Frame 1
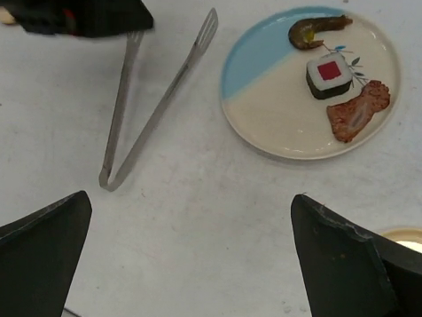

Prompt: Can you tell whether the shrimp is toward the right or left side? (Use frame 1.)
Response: right

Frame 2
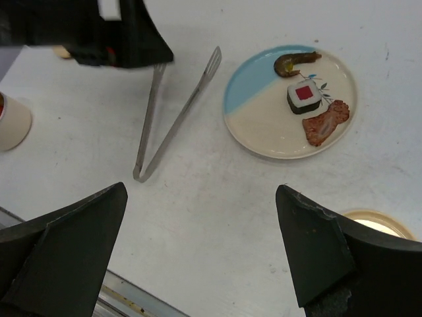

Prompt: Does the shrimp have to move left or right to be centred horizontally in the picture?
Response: left

